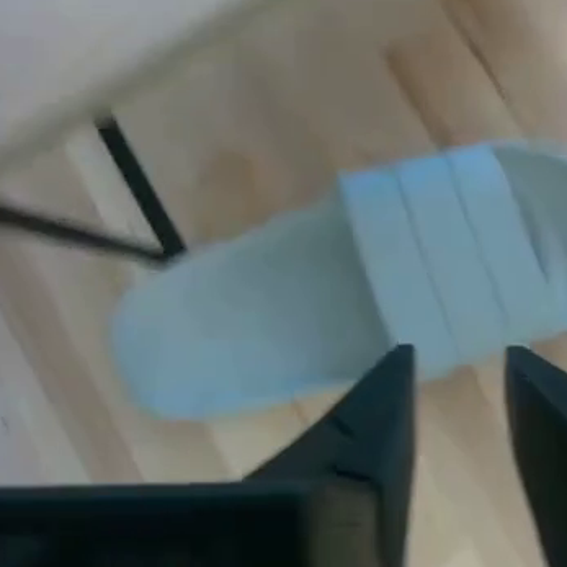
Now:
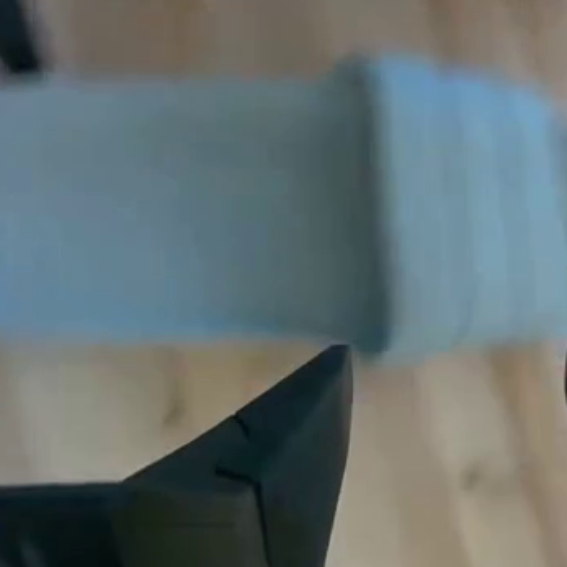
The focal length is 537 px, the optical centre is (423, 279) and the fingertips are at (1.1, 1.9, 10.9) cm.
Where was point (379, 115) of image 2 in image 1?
[350, 219]
